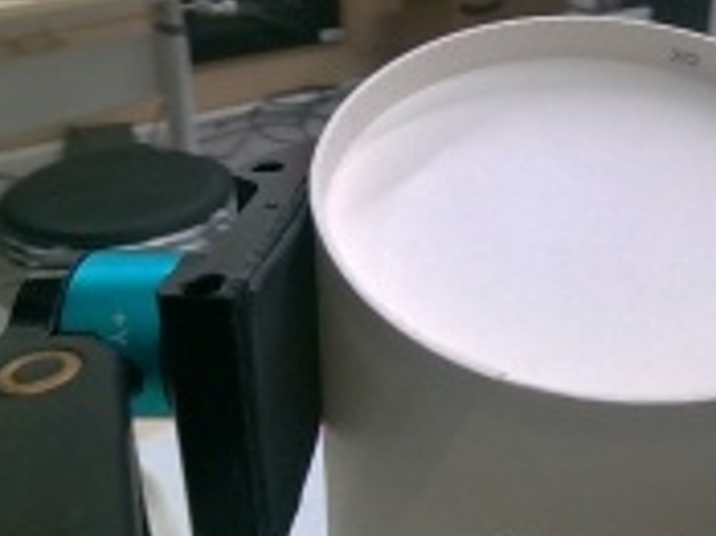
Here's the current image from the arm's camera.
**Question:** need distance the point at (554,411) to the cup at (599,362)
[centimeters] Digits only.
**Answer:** 0.7

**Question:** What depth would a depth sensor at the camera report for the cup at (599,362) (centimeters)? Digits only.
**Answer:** 7.0

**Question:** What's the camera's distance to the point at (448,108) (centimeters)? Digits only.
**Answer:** 9.3

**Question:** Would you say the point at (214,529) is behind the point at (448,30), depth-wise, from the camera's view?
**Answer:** No.

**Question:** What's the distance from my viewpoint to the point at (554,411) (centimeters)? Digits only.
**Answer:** 6.6

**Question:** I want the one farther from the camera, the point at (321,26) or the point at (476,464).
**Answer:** point at (321,26)

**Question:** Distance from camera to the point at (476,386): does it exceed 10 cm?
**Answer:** No.

